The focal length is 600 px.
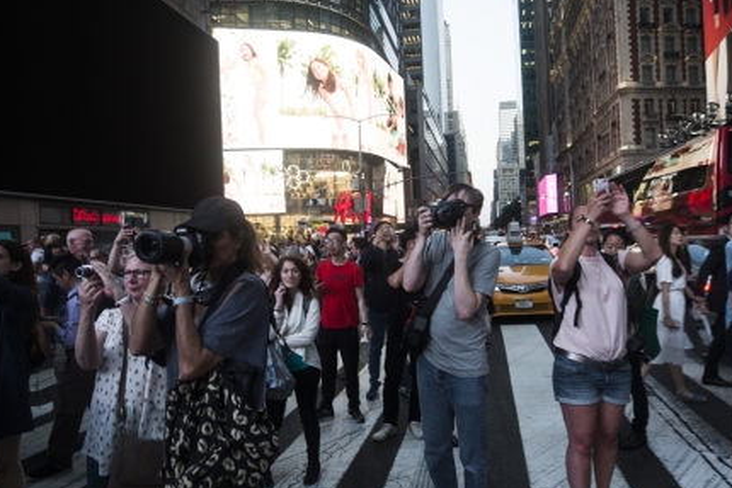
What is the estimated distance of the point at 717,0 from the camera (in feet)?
100

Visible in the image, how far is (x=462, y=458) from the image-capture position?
10.4ft

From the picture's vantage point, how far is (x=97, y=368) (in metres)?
3.19

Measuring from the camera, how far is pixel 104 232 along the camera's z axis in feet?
83.0

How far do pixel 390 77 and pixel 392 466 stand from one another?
67.3 metres

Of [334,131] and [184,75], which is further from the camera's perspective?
[334,131]

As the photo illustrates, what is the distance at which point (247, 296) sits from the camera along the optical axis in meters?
2.23

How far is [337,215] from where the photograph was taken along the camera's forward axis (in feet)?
174

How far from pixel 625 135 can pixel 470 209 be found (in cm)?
5444

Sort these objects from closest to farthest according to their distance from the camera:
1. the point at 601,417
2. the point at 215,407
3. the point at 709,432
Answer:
the point at 215,407
the point at 601,417
the point at 709,432

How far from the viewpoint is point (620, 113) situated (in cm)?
5234

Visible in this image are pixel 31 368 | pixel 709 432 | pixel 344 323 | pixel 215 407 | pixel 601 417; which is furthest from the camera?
pixel 344 323

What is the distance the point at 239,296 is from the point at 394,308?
3.13 meters

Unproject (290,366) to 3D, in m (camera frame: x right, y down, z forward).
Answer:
(-0.57, 0.93, 4.57)

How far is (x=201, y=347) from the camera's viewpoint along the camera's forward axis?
214cm

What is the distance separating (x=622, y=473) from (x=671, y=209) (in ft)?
47.6

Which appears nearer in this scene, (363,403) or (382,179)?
(363,403)

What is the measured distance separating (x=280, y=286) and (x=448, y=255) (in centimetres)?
198

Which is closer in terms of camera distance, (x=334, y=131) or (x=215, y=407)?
(x=215, y=407)

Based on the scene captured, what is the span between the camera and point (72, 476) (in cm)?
494

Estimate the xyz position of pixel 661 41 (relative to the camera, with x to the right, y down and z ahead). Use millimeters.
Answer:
(26553, -18192, 52264)

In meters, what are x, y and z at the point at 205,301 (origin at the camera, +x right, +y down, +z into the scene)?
(-0.58, 0.21, 2.22)

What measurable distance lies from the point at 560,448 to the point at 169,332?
3.61 meters
